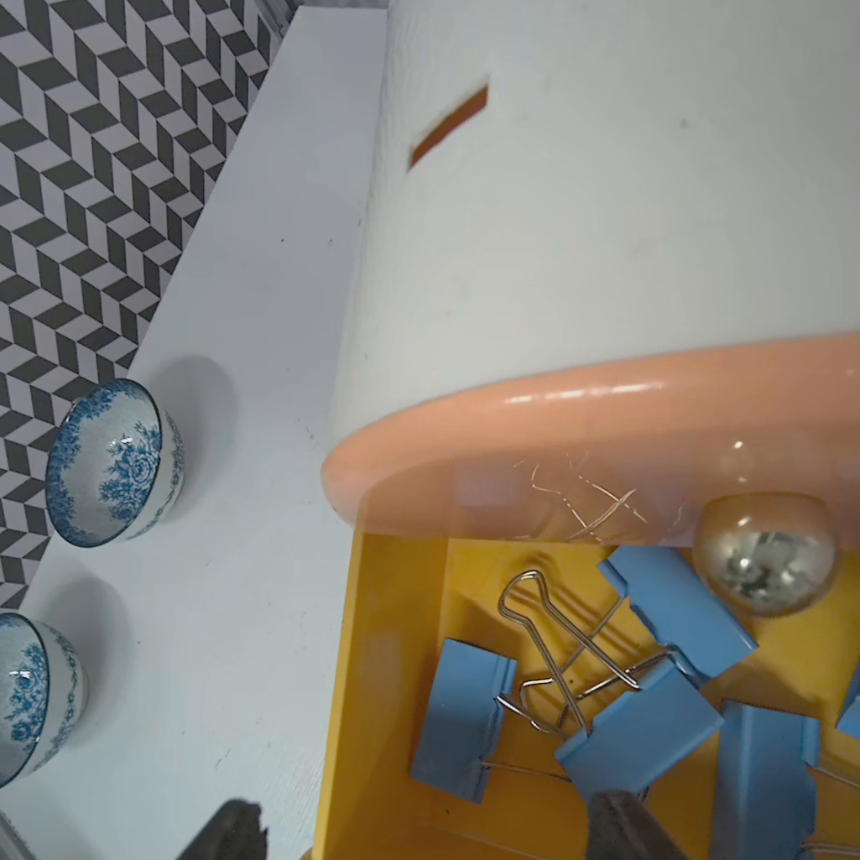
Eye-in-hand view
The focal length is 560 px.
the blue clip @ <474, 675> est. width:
2.9 centimeters.
